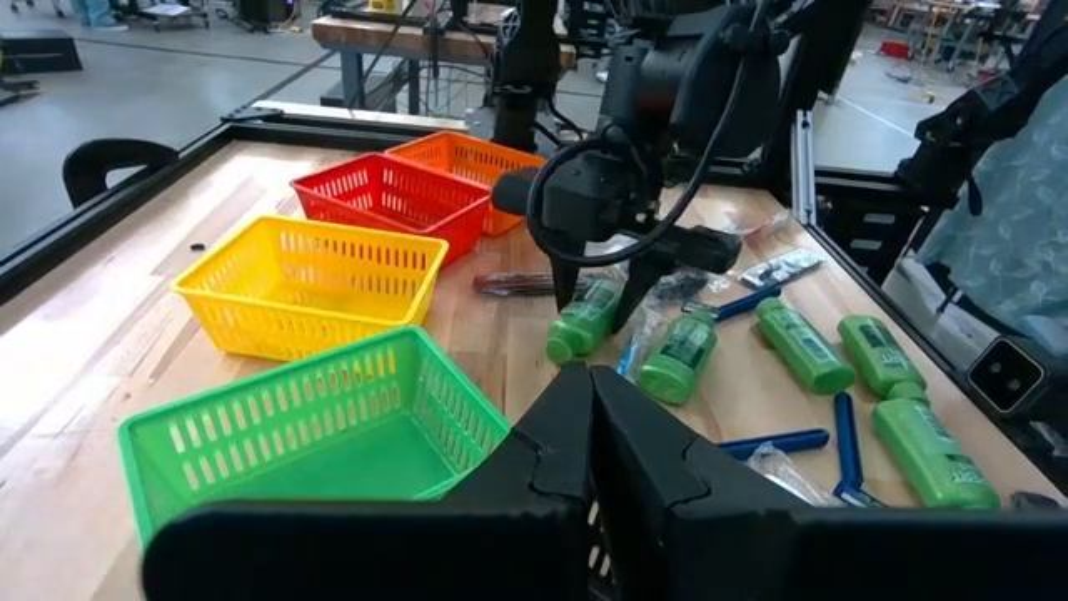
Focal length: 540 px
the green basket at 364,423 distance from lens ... 33 cm.
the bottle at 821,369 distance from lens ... 40 cm.
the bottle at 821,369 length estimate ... 10 cm.
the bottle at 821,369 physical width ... 3 cm.
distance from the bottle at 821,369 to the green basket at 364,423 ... 32 cm.
